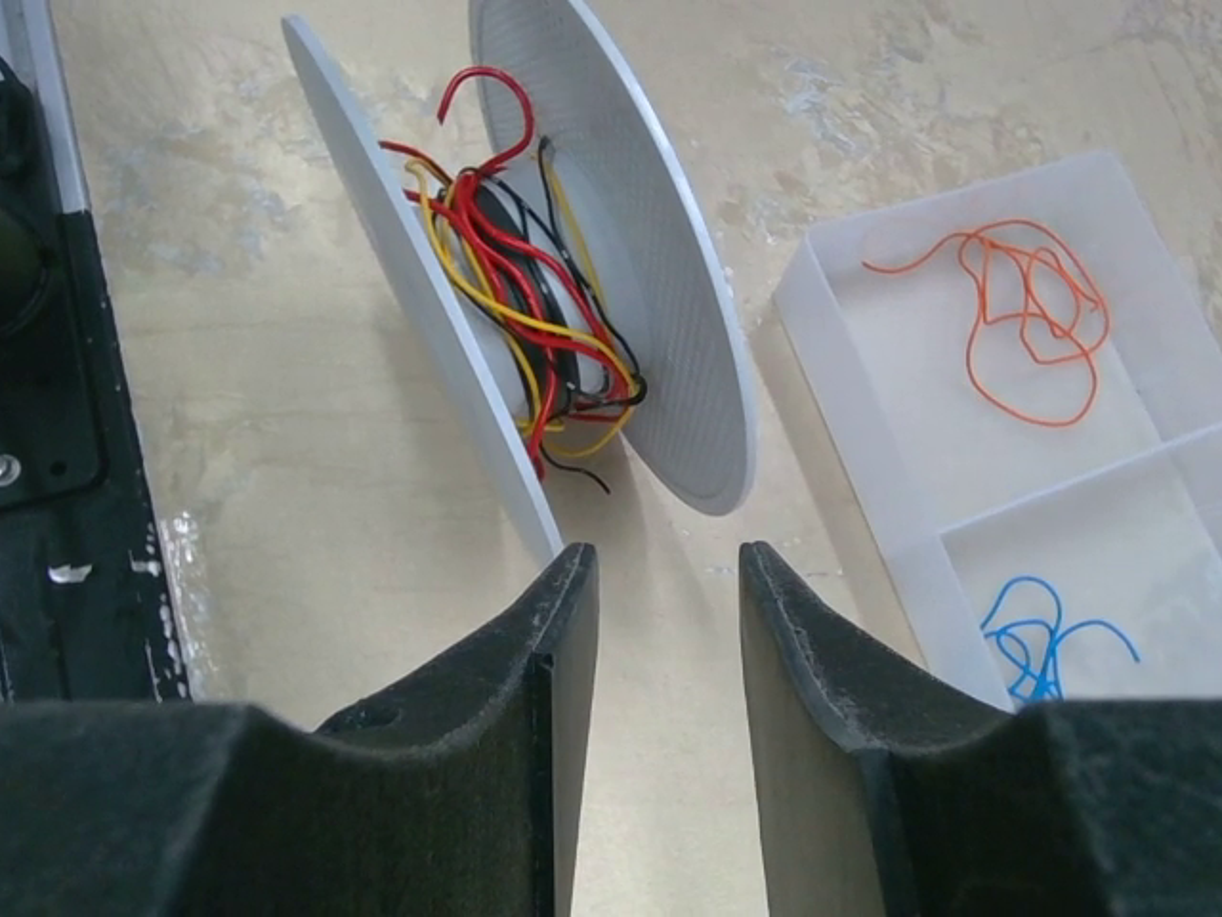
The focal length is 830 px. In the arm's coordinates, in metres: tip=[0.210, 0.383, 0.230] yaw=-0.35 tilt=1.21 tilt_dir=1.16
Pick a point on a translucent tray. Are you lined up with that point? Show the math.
Translucent tray: pixel (1135, 507)
Spot straight below the gripper: (597, 661)
Error right in the image ≈ 0.266 m
Error up in the image ≈ 0.076 m
Image right, in the arm's axes = (cos(yaw), sin(yaw)) = (cos(-0.35), sin(-0.35)) = (0.939, -0.343)
Image up, in the arm's axes = (-sin(yaw), cos(yaw)) = (0.343, 0.939)
Move = error right * image right + error up * image up = 0.266 * (0.939, -0.343) + 0.076 * (0.343, 0.939) = (0.276, -0.020) m
Goal = tip + move = (0.210, 0.383) + (0.276, -0.020) = (0.486, 0.363) m
Length of the move = sqrt(0.276^2 + (-0.020)^2) = 0.277 m
Lined up (within 0.02 m)? 0.277 >= 0.02, so no
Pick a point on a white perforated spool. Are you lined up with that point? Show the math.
White perforated spool: pixel (539, 39)
Spot straight below the gripper: (597, 661)
Error right in the image ≈ -0.030 m
Error up in the image ≈ 0.158 m
Image right, in the arm's axes = (cos(yaw), sin(yaw)) = (cos(-0.35), sin(-0.35)) = (0.939, -0.343)
Image up, in the arm's axes = (-sin(yaw), cos(yaw)) = (0.343, 0.939)
Move = error right * image right + error up * image up = -0.030 * (0.939, -0.343) + 0.158 * (0.343, 0.939) = (0.026, 0.159) m
Goal = tip + move = (0.210, 0.383) + (0.026, 0.159) = (0.236, 0.542) m
Length of the move = sqrt(0.026^2 + 0.159^2) = 0.161 m
Lined up (within 0.02 m)? 0.161 >= 0.02, so no
